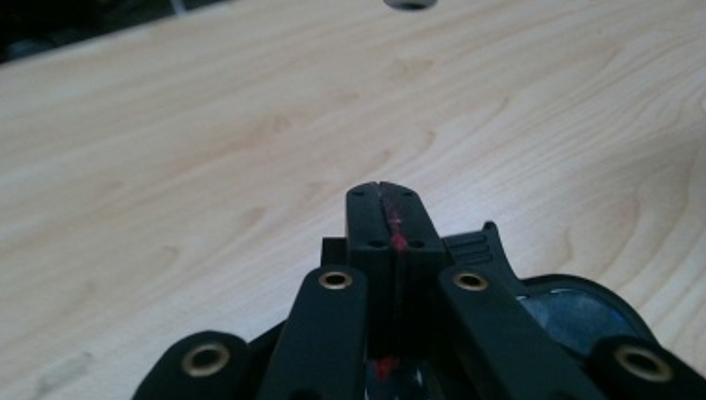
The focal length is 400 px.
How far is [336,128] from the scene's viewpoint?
26.1 cm

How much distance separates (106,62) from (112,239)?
176 mm

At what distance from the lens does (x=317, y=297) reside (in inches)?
2.64

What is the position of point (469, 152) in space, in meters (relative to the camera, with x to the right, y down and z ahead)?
(0.071, -0.029, 0.246)

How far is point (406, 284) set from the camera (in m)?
0.08

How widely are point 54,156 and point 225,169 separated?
0.376ft

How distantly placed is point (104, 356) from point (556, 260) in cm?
21.9

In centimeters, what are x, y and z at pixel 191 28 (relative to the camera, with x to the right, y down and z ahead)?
(-13.8, -14.7, 33.5)

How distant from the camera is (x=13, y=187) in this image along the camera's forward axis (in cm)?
23.4

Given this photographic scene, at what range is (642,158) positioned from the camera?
242 mm

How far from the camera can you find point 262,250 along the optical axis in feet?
0.68

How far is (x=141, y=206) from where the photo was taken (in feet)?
0.74

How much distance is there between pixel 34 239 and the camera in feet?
0.70

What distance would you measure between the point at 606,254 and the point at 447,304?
6.92 inches

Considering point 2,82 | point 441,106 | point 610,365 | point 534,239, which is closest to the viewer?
point 610,365

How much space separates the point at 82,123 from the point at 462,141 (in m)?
0.26

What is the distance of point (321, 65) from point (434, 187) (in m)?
0.14

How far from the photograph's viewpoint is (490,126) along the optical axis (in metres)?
0.26

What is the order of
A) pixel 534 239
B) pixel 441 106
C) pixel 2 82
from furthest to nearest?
1. pixel 2 82
2. pixel 441 106
3. pixel 534 239

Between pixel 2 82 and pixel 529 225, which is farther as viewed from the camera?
pixel 2 82

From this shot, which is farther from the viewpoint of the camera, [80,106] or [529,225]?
[80,106]

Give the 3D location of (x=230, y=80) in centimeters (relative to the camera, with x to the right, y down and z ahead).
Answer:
(-9.1, -8.9, 29.2)

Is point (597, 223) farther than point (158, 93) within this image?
No
